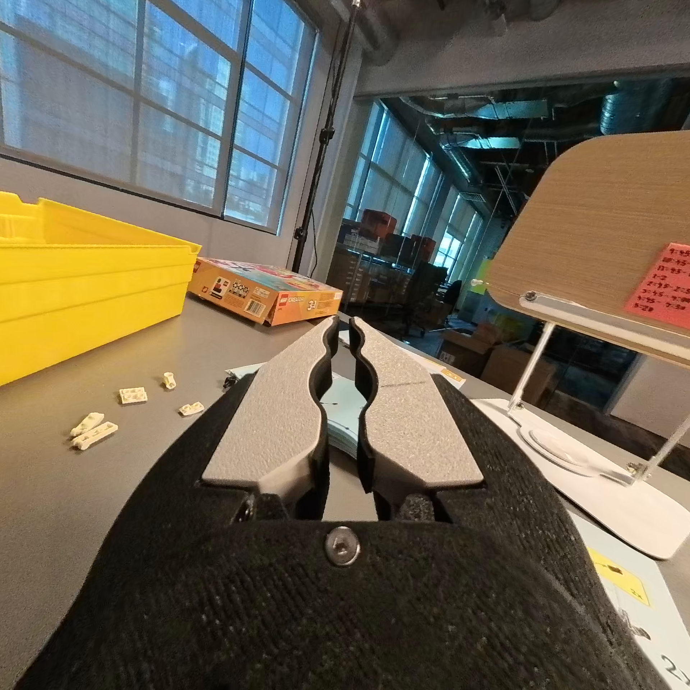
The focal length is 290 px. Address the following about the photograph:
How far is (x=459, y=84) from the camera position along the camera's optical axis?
99.50 inches

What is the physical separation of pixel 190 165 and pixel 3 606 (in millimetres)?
3357

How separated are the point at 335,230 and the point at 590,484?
12.387 ft

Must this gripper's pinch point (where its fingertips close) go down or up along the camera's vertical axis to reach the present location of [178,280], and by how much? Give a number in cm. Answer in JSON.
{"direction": "up", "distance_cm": 7.0}

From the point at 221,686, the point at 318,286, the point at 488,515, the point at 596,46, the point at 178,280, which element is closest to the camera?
the point at 221,686

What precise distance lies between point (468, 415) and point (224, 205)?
3536 millimetres

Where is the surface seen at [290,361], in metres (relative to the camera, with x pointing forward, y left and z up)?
(0.102, 0.019, -0.006)

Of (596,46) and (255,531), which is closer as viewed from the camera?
(255,531)

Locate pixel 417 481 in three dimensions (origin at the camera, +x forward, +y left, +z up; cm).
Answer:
(6.4, -1.6, -3.0)

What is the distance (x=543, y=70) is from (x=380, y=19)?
1482 mm

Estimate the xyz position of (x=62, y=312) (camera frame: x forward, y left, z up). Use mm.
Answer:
(229, 224, 25)

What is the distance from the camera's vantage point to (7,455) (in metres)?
0.16

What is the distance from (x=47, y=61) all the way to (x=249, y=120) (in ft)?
4.83

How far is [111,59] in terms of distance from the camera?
6.747ft

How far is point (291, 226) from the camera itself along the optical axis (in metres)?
3.64

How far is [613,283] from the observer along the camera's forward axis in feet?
1.03

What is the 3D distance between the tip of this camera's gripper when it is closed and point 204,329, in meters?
0.31

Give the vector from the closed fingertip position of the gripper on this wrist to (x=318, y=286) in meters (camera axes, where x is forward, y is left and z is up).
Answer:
(0.473, 0.058, 0.113)

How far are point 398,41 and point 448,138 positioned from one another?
1.61m

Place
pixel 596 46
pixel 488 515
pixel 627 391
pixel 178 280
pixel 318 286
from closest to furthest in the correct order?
pixel 488 515, pixel 178 280, pixel 318 286, pixel 596 46, pixel 627 391

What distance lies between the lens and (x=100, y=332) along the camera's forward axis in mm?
278

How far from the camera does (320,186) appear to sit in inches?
131.40

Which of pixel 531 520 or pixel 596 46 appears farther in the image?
pixel 596 46

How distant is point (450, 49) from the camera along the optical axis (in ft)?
8.33

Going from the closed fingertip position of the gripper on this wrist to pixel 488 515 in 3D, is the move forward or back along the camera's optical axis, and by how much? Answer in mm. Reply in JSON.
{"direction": "back", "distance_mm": 95}

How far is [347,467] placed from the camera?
22.8cm
